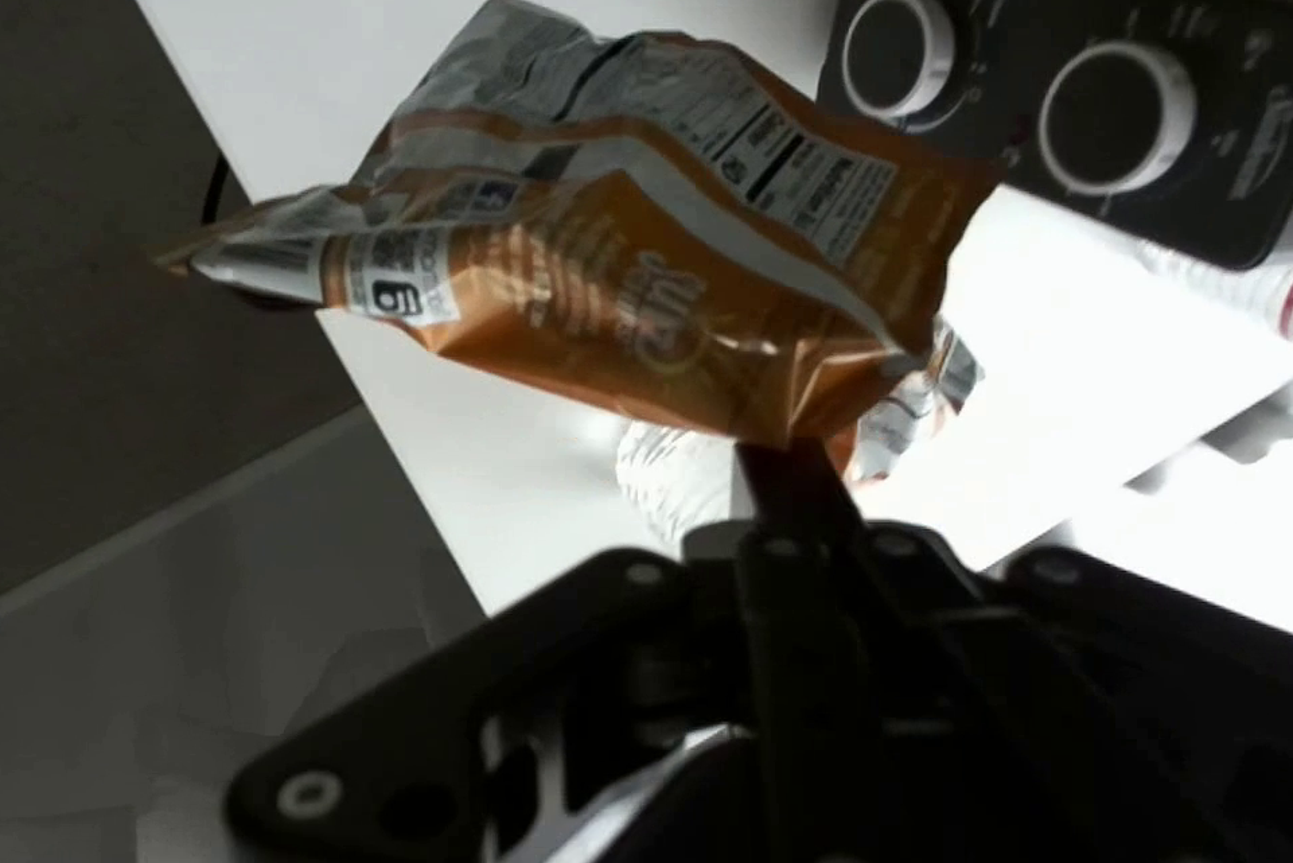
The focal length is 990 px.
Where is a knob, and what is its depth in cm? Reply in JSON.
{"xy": [1121, 96], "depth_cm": 28.8}
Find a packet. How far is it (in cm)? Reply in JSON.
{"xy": [655, 240], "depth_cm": 15.3}
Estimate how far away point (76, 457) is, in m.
1.22
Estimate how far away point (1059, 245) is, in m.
0.55
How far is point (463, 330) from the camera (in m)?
0.16
